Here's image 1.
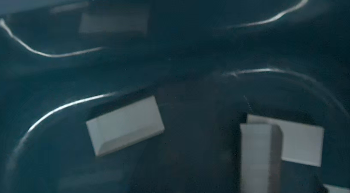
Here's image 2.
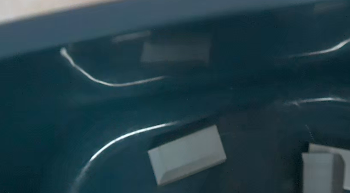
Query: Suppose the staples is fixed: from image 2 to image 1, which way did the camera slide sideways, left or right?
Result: Right
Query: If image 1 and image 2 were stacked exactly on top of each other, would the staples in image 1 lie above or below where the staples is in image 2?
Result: Above
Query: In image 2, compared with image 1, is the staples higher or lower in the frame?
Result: Lower
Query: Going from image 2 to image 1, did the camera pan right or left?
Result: Right
